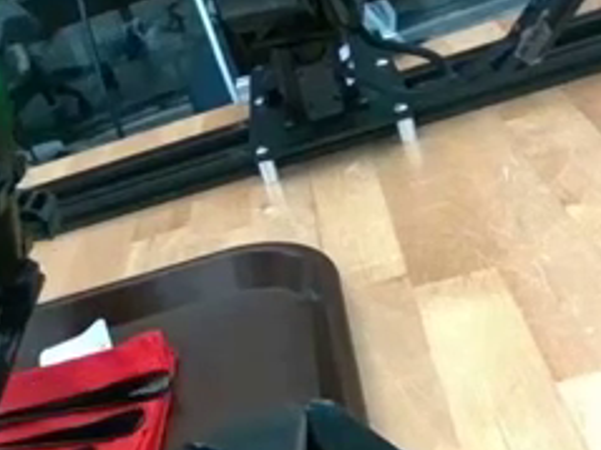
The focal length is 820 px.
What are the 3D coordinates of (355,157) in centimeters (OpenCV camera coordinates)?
(3.9, -4.9, 62.5)

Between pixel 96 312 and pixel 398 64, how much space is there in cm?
33.1

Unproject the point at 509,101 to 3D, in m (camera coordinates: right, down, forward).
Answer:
(0.150, -0.089, 0.632)

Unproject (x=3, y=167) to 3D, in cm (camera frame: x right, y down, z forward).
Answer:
(-13.5, -2.6, 35.9)

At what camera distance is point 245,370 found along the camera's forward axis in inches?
17.00

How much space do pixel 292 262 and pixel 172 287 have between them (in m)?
0.081

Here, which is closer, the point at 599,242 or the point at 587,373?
the point at 587,373

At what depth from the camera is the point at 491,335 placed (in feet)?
1.339

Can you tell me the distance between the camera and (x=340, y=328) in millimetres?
415

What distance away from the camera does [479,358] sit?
398mm

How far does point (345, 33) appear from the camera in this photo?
0.629 meters

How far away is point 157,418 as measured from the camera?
1.309 feet

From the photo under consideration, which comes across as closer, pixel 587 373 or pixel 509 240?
pixel 587 373

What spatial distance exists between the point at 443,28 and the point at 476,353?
17.32 inches

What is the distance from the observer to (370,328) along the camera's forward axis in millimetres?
441

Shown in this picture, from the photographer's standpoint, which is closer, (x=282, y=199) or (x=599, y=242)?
(x=599, y=242)

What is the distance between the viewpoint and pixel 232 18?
0.583m

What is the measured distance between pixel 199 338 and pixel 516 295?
17.5 cm

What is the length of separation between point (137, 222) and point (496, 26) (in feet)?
1.136

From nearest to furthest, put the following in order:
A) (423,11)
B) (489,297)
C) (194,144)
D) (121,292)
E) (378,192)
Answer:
(489,297)
(121,292)
(378,192)
(194,144)
(423,11)

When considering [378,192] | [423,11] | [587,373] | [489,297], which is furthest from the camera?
[423,11]

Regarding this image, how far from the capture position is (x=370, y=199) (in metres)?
0.564

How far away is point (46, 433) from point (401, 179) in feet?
0.965
